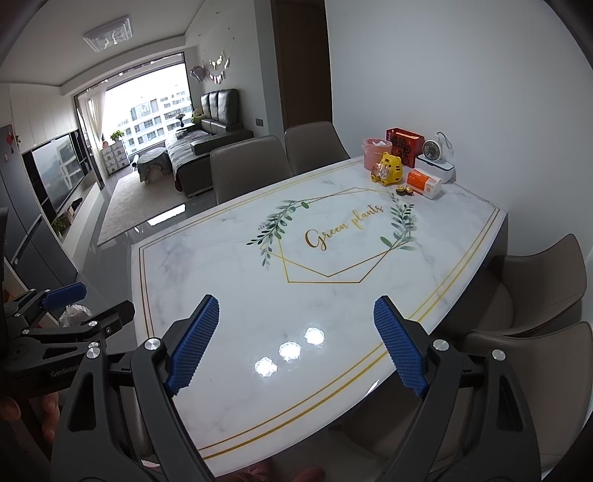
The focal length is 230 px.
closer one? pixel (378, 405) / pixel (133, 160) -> pixel (378, 405)
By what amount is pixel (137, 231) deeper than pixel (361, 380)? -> about 1737 mm
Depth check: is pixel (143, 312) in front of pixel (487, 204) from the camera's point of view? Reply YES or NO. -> YES
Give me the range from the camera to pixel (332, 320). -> about 457 mm
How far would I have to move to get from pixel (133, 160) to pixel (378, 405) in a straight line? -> about 6145 mm
